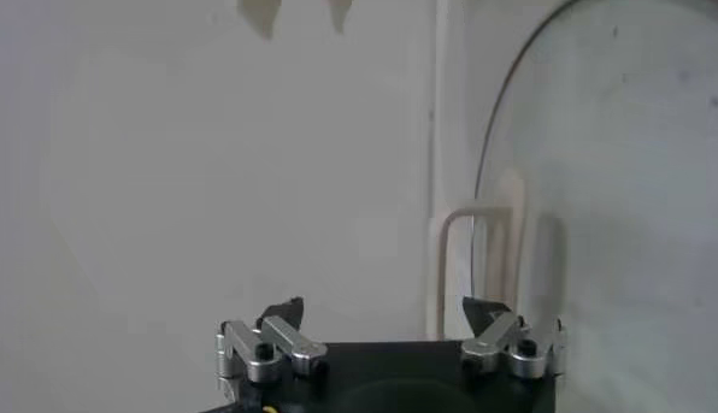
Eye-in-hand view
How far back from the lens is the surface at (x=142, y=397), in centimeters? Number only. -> 61.3
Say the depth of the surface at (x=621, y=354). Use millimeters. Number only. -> 167
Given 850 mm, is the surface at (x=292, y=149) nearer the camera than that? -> yes
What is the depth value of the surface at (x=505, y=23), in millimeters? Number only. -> 301
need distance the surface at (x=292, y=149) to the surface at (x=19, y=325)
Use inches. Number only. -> 19.6
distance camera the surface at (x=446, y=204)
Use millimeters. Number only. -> 495
